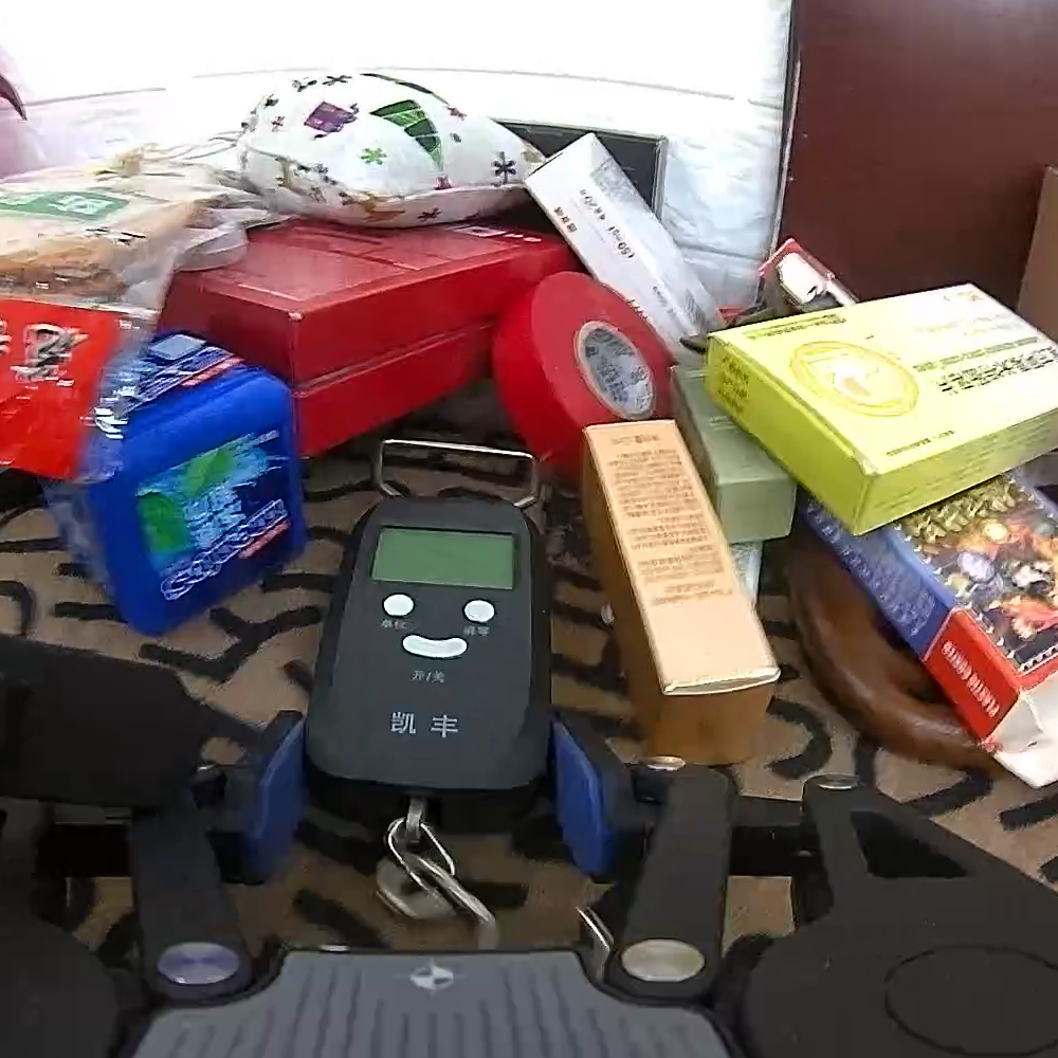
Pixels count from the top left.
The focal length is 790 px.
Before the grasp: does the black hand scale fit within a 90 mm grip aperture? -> Yes
